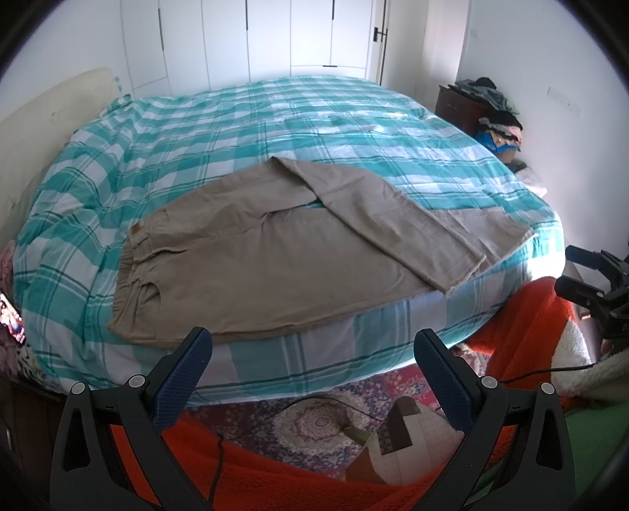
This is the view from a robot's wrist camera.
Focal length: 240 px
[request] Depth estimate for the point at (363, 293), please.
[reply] Approx. 34.6 cm.
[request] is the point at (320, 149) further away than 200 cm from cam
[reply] No.
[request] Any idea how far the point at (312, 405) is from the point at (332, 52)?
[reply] Approx. 261.7 cm.
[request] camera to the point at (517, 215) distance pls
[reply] Approx. 51.0 cm.
